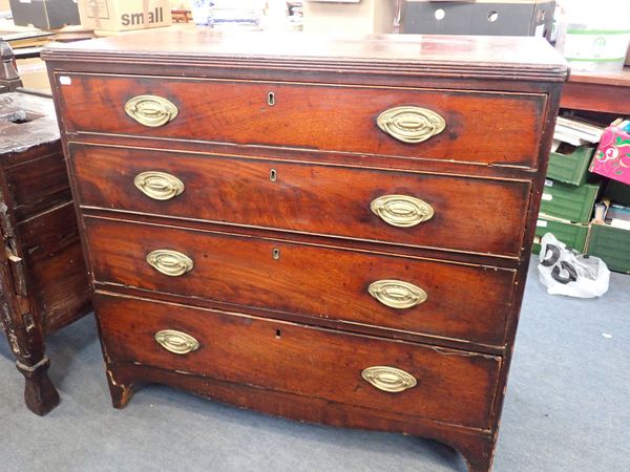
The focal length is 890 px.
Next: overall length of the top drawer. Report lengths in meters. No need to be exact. 0.8
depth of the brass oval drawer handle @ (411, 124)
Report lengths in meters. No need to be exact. 1.5
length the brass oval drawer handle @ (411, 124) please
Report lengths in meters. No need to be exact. 0.1
